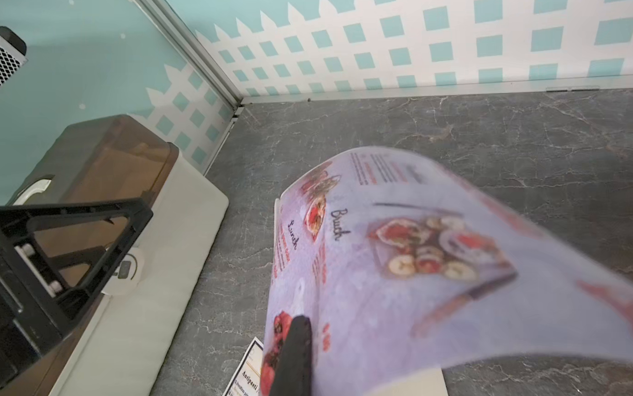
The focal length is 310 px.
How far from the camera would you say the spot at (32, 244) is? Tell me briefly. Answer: Somewhere near 14.9 centimetres.
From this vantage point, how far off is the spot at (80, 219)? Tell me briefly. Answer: 17.2 centimetres from the camera.
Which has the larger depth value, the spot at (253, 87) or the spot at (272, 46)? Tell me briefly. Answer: the spot at (253, 87)
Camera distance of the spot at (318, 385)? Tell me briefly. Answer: Close to 7.2 centimetres.
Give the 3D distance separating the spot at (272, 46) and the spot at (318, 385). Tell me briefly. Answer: 56.8 centimetres
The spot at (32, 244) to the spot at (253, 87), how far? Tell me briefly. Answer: 58.7 centimetres
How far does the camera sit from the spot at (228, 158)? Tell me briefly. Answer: The depth is 59.7 centimetres.
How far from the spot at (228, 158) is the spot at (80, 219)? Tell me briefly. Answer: About 43.5 centimetres apart.
